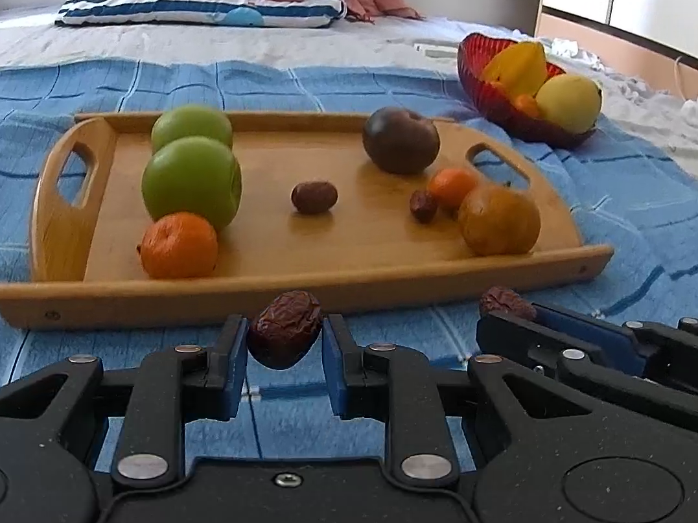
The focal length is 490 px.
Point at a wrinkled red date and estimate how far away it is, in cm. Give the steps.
Location: (287, 328)
Endpoints: (255, 358), (318, 301)
Size in the image = sqrt((318 - 255)^2 + (358 - 301)^2) = 85 px
True size: about 2.7 cm
Depth = focal length * true size / size in the image = 490 * 2.7 / 85 = 15.6 cm
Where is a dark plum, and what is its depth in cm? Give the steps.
Location: (400, 140)
Endpoints: (362, 129), (438, 154)
Size in the image = sqrt((438 - 362)^2 + (154 - 129)^2) = 80 px
True size: about 6.4 cm
Depth = focal length * true size / size in the image = 490 * 6.4 / 80 = 39.2 cm
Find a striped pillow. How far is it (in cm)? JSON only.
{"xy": [199, 2], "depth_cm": 101.5}
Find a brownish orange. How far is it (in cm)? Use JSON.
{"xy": [499, 220], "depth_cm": 26.2}
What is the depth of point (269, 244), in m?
0.286
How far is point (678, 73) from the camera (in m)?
0.965
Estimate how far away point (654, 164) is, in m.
0.478
